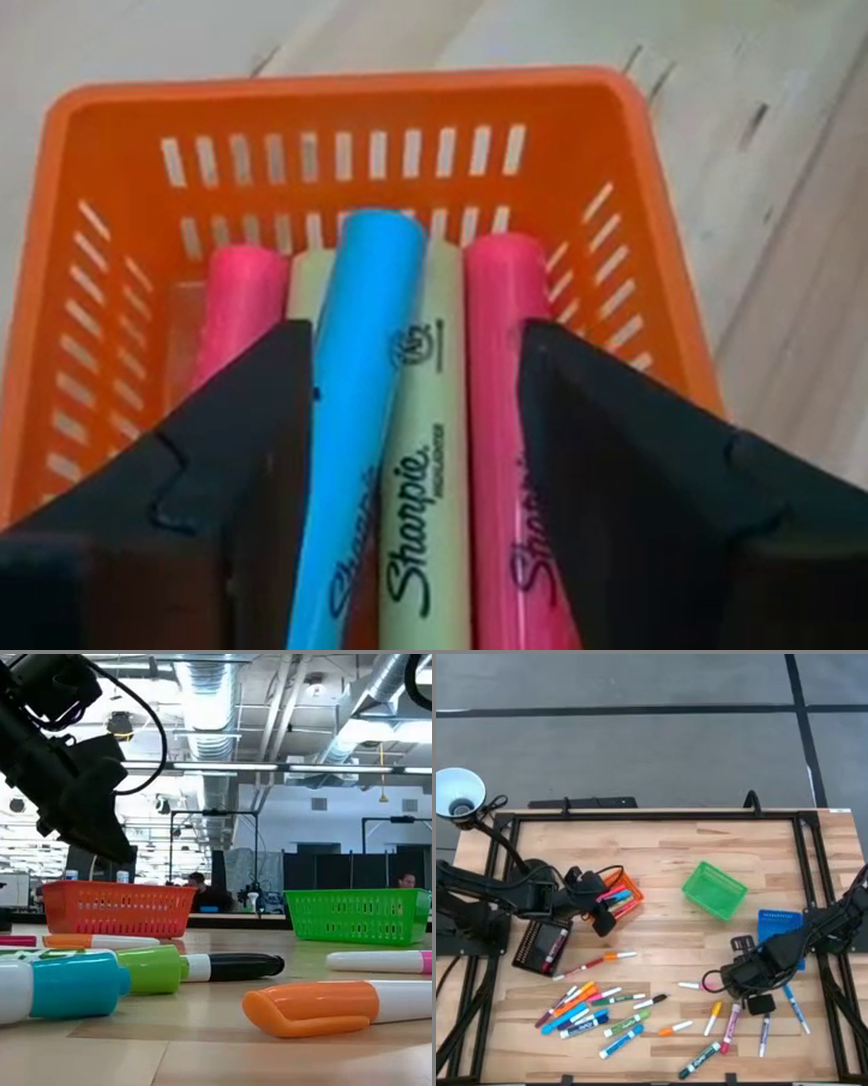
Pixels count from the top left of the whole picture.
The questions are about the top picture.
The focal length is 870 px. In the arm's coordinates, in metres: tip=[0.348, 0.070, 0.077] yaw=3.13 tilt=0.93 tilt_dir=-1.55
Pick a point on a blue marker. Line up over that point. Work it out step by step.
Blue marker: at (350, 423)
Going straight down, the gripper lands at: (412, 505)
Offset right in the image ≈ -0.011 m
Offset up in the image ≈ 0.010 m
Image right, in the arm's axes = (cos(yaw), sin(yaw)) = (cos(3.13), sin(3.13)) = (-1.000, 0.012)
Image up, in the arm's axes = (-sin(yaw), cos(yaw)) = (-0.012, -1.000)
Move = offset right · image right + offset up · image up = -0.011 · (-1.000, 0.012) + 0.010 · (-0.012, -1.000) = (0.011, -0.010) m
Goal = tip + move = (0.348, 0.070) + (0.011, -0.010) = (0.359, 0.060) m
Length of the move = √(0.011² + (-0.010)²) = 0.015 m
Lined up before moving (within 0.02 m)? 0.015 < 0.02, so yes
